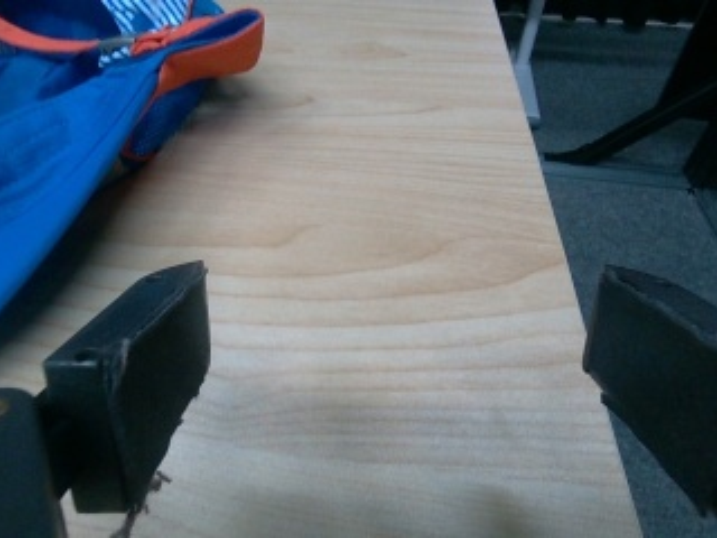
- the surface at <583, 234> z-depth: 108.5cm.
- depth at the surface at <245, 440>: 12.3cm.
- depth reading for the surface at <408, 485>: 11.7cm.
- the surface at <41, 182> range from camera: 16.6cm.
